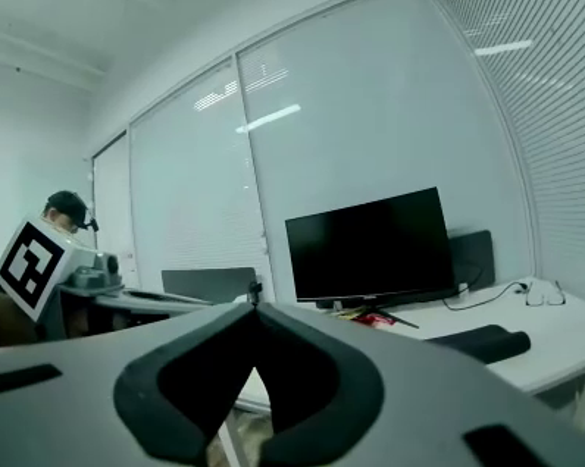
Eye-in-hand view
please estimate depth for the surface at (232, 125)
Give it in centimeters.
Close to 120.0 centimeters.
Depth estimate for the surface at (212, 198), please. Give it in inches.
Estimated at 50.8 inches.
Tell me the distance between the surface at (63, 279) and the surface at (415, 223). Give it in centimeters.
Just about 92.1 centimeters.
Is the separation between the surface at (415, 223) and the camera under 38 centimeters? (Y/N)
N
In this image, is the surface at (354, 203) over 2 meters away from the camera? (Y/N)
N
